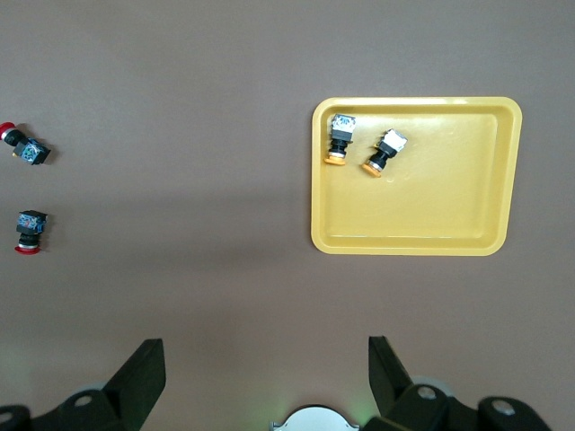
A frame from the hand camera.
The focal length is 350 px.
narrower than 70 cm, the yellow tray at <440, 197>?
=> yes
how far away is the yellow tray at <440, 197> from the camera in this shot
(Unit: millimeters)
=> 610 mm
